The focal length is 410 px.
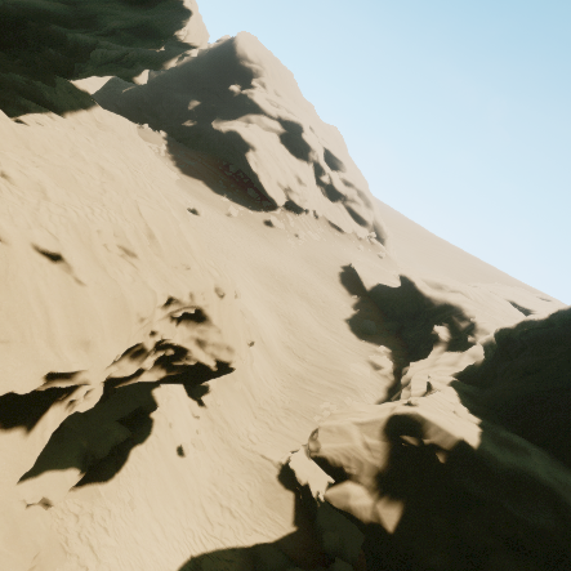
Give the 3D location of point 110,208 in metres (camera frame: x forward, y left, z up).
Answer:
(12.22, 5.52, 2.44)

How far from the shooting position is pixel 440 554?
40.5ft

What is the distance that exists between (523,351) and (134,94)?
2452 inches

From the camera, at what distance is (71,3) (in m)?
12.8

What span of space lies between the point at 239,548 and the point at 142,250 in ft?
37.1

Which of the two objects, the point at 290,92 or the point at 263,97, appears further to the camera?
the point at 290,92

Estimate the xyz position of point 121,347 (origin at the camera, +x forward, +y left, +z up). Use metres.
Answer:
(9.44, 3.87, -1.43)

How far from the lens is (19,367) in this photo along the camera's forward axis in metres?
7.20

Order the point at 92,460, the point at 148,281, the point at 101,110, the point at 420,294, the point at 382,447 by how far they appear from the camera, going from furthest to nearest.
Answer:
1. the point at 420,294
2. the point at 101,110
3. the point at 382,447
4. the point at 92,460
5. the point at 148,281

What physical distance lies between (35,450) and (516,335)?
1943 cm

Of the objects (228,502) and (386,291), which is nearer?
(228,502)

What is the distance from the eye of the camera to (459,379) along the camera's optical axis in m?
23.6

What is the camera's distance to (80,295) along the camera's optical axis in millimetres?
8902

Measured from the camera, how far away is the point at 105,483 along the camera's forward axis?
13166mm

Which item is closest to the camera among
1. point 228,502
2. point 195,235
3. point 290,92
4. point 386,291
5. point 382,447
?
point 382,447

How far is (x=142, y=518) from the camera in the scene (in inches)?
531

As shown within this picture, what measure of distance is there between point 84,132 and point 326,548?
21790mm

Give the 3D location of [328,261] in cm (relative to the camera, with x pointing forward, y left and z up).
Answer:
(5066, -487, 316)

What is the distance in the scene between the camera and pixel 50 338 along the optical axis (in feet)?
26.4

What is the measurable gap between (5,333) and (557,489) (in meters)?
14.7

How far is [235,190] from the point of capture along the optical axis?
169 ft

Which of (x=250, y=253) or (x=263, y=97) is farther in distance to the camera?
(x=263, y=97)

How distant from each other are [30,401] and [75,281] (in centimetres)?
265
